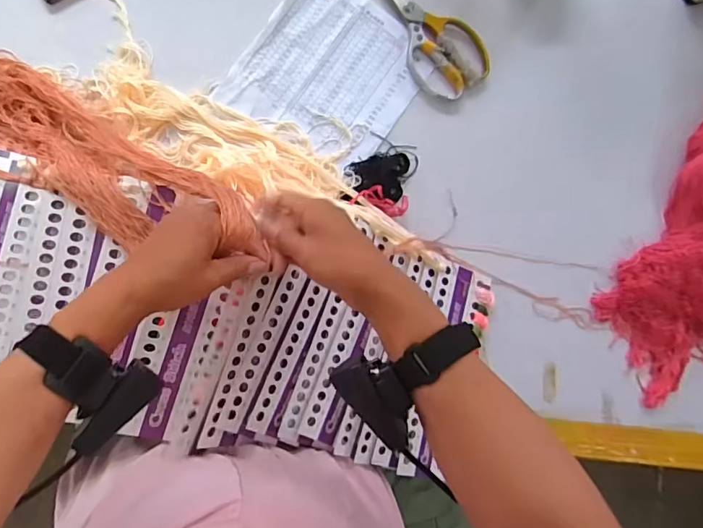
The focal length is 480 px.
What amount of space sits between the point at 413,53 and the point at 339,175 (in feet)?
0.610

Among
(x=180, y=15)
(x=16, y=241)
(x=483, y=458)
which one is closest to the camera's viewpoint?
(x=483, y=458)

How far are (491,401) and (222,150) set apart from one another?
0.388 meters

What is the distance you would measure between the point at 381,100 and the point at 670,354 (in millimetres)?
492

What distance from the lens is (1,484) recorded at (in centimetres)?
26.2

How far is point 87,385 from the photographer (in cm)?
31.3

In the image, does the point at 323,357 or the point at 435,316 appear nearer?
the point at 435,316

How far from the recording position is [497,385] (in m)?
0.354

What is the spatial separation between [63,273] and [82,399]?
0.179m

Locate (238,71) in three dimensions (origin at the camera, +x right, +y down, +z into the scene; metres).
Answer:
(-0.142, -0.242, 0.563)

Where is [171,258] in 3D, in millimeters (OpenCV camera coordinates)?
(-135, -4, 341)

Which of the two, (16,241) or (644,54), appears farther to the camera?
(644,54)

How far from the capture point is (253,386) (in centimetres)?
47.3

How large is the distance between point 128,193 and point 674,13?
28.74 inches

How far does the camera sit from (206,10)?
58.2 centimetres

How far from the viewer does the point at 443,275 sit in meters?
0.589

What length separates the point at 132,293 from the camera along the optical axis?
32.8 centimetres

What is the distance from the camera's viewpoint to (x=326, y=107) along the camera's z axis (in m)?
0.589

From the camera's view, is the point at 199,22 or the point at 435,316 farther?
the point at 199,22

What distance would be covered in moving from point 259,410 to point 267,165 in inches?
10.74

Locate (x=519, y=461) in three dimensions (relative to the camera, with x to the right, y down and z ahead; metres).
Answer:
(0.104, 0.124, 0.337)

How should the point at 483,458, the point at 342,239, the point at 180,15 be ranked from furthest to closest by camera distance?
the point at 180,15 → the point at 342,239 → the point at 483,458

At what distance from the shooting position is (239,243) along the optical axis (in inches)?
15.28
